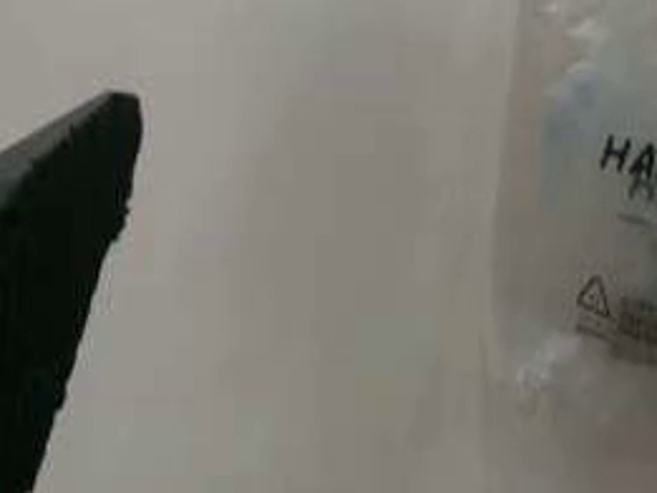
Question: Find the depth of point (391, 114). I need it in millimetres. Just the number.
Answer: 467

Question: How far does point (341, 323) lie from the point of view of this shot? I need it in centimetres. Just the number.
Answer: 51.4

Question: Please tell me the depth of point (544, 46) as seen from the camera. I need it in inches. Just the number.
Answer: 16.7

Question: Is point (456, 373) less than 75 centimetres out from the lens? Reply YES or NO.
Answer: YES

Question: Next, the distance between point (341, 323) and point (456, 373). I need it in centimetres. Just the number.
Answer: 7.6

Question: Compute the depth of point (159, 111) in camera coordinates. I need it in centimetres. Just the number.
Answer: 48.0

